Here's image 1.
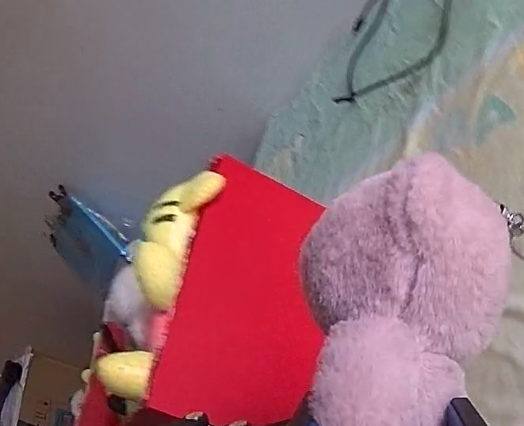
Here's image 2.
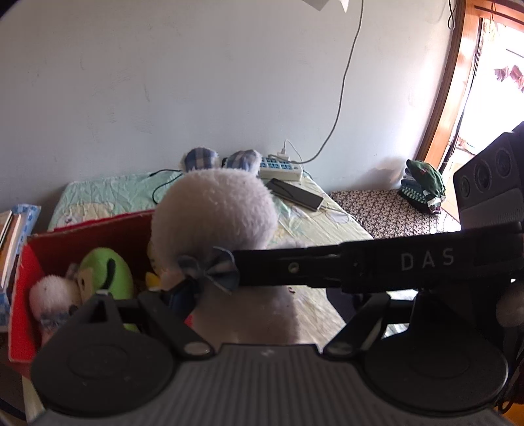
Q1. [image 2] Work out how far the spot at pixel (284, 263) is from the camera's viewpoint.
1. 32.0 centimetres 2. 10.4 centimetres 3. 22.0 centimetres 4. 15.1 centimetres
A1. 2

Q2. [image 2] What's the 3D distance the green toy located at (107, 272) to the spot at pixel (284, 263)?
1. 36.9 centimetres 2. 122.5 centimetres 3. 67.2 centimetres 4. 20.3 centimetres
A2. 4

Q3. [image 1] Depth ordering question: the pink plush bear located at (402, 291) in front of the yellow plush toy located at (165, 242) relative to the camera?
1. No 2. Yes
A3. 2

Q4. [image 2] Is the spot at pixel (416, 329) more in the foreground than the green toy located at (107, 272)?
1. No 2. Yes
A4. 2

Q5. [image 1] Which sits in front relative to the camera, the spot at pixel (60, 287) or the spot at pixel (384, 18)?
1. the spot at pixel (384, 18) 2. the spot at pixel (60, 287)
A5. 1

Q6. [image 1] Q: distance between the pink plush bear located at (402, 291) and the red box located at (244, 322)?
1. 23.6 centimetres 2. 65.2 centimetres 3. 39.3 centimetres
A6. 1

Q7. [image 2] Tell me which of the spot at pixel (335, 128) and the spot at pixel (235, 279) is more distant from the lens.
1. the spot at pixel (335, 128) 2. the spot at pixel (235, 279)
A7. 1

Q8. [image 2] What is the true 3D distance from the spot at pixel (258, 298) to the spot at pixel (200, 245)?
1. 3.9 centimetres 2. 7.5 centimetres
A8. 1

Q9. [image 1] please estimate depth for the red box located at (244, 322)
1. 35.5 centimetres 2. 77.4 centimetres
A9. 1

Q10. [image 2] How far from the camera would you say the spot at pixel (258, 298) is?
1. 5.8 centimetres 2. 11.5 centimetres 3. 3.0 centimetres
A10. 2

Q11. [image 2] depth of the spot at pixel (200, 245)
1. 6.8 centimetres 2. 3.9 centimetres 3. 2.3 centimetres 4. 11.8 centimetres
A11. 4

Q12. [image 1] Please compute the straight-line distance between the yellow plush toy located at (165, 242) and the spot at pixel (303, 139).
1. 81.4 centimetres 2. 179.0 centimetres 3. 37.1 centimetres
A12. 3

